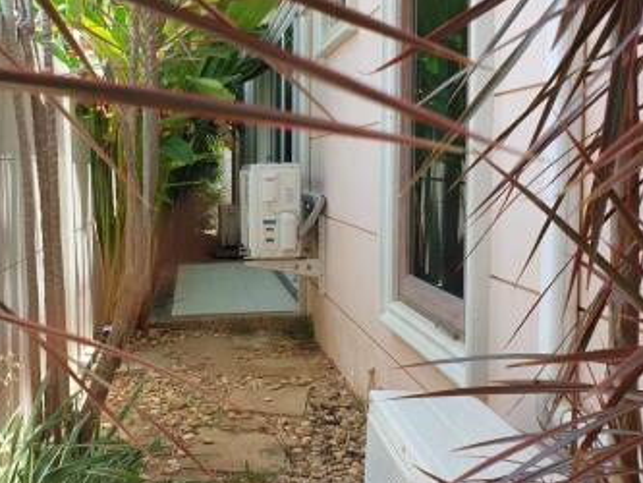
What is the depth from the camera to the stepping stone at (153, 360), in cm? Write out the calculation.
Edge pixels: (125, 361), (174, 363)
True size across the view ~ 32.1 cm
Apparent size = sqrt((174 - 125)**2 + (363 - 361)**2) = 49 px
Focal length ~ 710 px
Depth = focal length * true size / apparent size = 710 * 32.1 / 49 = 465.1 cm
